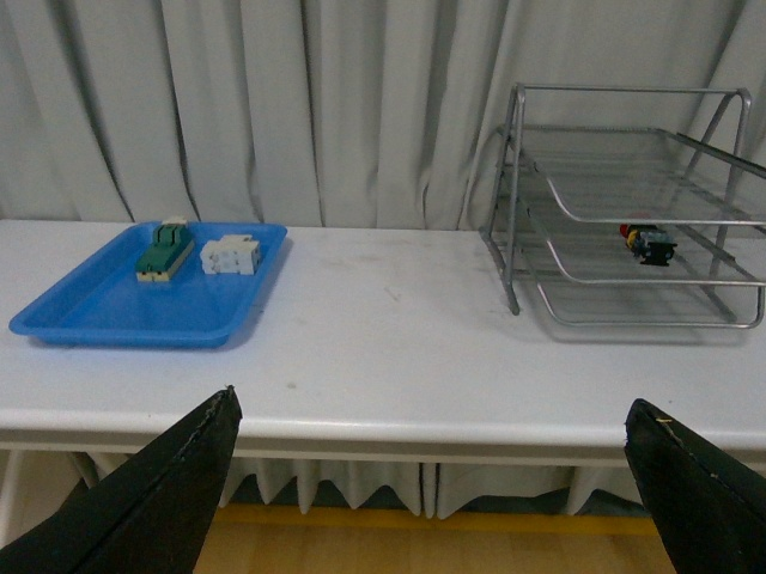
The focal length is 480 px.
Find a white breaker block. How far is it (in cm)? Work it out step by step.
Pixel: (232, 254)
Endpoints: (200, 254), (259, 254)
Size in pixels = 259 - 200 = 59 px
True size ≈ 8.2 cm
Distance = focal length * true size / size in pixels = 480 * 8.2 / 59 = 66.7 cm
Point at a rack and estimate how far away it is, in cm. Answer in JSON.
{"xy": [658, 184], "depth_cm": 66.8}
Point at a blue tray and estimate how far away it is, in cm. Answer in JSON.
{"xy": [99, 305], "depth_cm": 62.4}
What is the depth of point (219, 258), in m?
0.68
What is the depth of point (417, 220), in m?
0.83
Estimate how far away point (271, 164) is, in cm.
77.1
